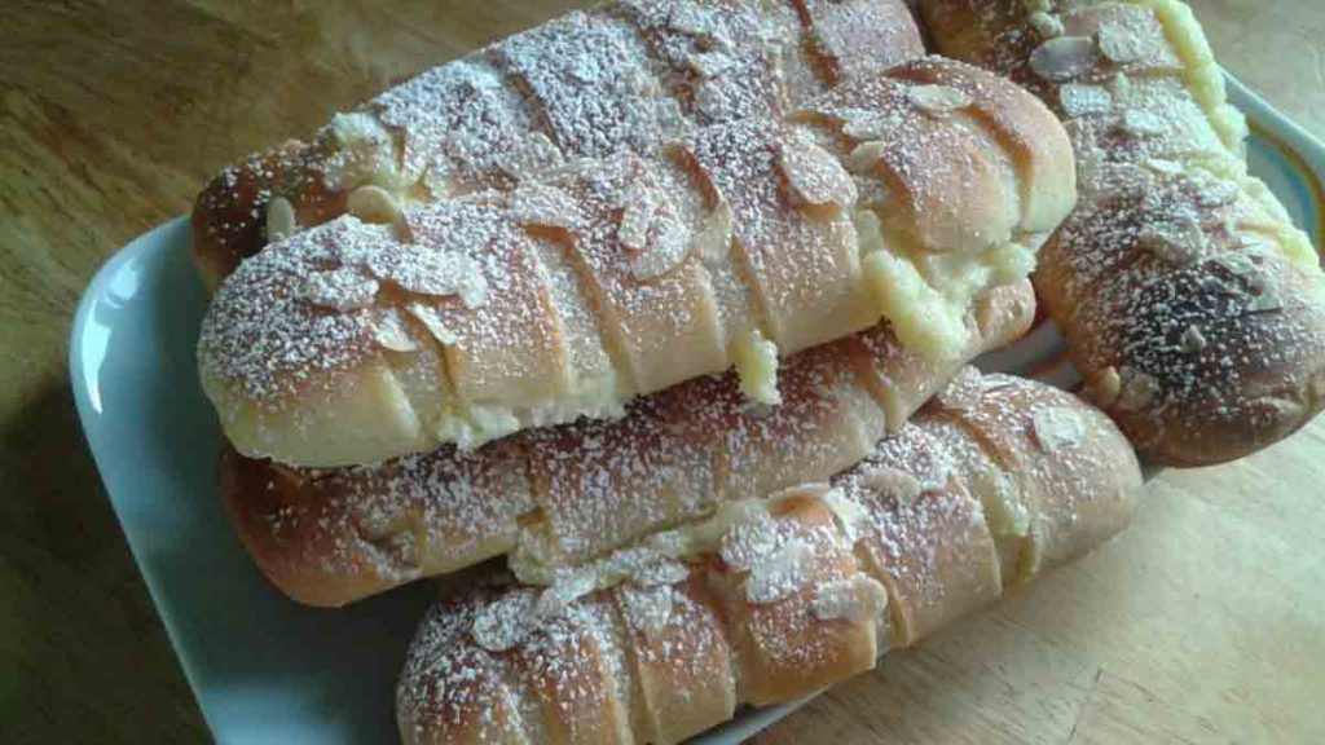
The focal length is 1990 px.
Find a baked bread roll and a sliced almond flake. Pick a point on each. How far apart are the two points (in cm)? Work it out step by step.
Baked bread roll: at (637, 269), depth ≈ 36.5 cm
Sliced almond flake: at (850, 599), depth ≈ 38.1 cm
Gap across the image ≈ 7.5 cm
Depth gap = 38.1 - 36.5 = 1.6 cm
Total distance = sqrt(gap across the image^2 + depth gap^2) = sqrt(7.5^2 + 1.6^2) = 7.7 cm
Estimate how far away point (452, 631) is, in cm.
38.1
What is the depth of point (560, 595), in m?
0.379
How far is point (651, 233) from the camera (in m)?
0.368
